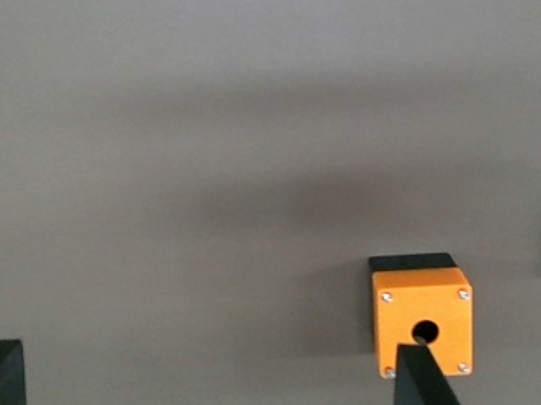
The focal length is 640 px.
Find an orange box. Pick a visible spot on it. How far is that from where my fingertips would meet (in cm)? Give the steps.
Where the fingertips would meet: at (215, 360), depth ~ 16.4 cm
Orange box: at (422, 291), depth ~ 48.4 cm
Forward = object depth - fingertip depth = 48.4 - 16.4 = 32.0 cm
Right of the fingertips ~ 13.7 cm
Down from the fingertips ~ 6.4 cm
Distance = sqrt(forward**2 + right**2 + down**2) = sqrt(32.0**2 + 13.7**2 + 6.4**2) = 35.4 cm
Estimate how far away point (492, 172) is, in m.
0.523
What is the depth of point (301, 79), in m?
0.512
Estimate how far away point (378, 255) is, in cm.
54.4
